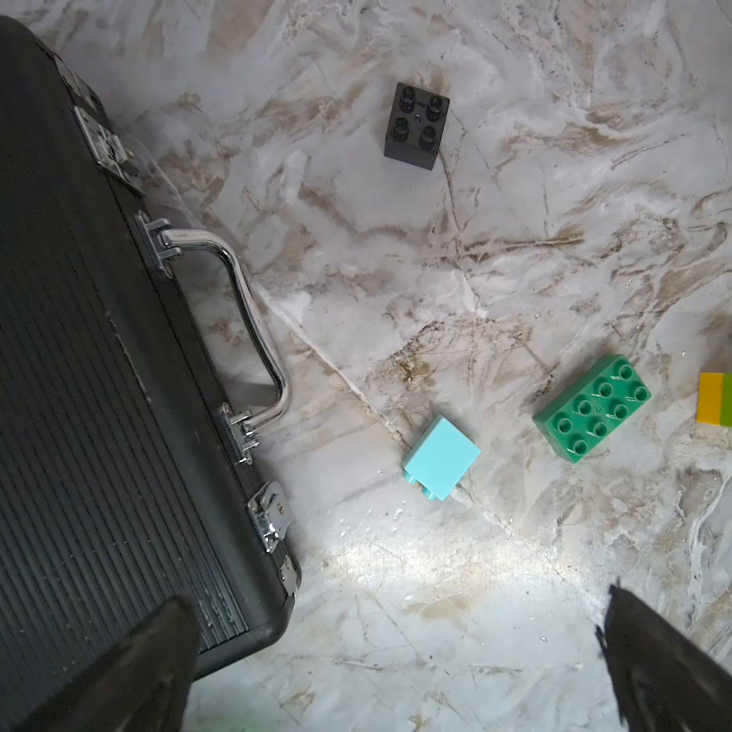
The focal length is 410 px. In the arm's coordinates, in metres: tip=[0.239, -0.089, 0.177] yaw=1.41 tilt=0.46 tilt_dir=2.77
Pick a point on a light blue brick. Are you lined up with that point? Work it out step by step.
Light blue brick: at (445, 453)
Spot straight below the gripper: (373, 458)
Error right in the picture ≈ 0.044 m
Error up in the picture ≈ 0.006 m
Picture right, in the arm's axes = (cos(yaw), sin(yaw)) = (cos(1.41), sin(1.41)) = (0.160, 0.987)
Picture up, in the arm's axes = (-sin(yaw), cos(yaw)) = (-0.987, 0.160)
Move = error right × picture right + error up × picture up = 0.044 × (0.160, 0.987) + 0.006 × (-0.987, 0.160) = (0.001, 0.044) m
New position = tip + move = (0.239, -0.089) + (0.001, 0.044) = (0.240, -0.045) m
Length of the move = √(0.001² + 0.044²) = 0.044 m
Lined up (within 0.02 m)? 0.044 ≥ 0.02, so no
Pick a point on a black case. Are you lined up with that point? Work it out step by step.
Black case: at (43, 491)
Spot straight below the gripper: (373, 458)
Error right in the picture ≈ -0.153 m
Error up in the picture ≈ 0.001 m
Picture right, in the arm's axes = (cos(yaw), sin(yaw)) = (cos(1.41), sin(1.41)) = (0.160, 0.987)
Picture up, in the arm's axes = (-sin(yaw), cos(yaw)) = (-0.987, 0.160)
Move = error right × picture right + error up × picture up = -0.153 × (0.160, 0.987) + 0.001 × (-0.987, 0.160) = (-0.025, -0.151) m
New position = tip + move = (0.239, -0.089) + (-0.025, -0.151) = (0.214, -0.240) m
Length of the move = √((-0.025)² + (-0.151)²) = 0.153 m
Lined up (within 0.02 m)? 0.153 ≥ 0.02, so no
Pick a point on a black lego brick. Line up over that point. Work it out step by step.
Black lego brick: at (416, 120)
Spot straight below the gripper: (373, 458)
Error right in the picture ≈ 0.025 m
Error up in the picture ≈ 0.188 m
Picture right, in the arm's axes = (cos(yaw), sin(yaw)) = (cos(1.41), sin(1.41)) = (0.160, 0.987)
Picture up, in the arm's axes = (-sin(yaw), cos(yaw)) = (-0.987, 0.160)
Move = error right × picture right + error up × picture up = 0.025 × (0.160, 0.987) + 0.188 × (-0.987, 0.160) = (-0.182, 0.055) m
New position = tip + move = (0.239, -0.089) + (-0.182, 0.055) = (0.057, -0.034) m
Length of the move = √((-0.182)² + 0.055²) = 0.190 m
Lined up already (within 0.02 m)? 0.190 ≥ 0.02, so no
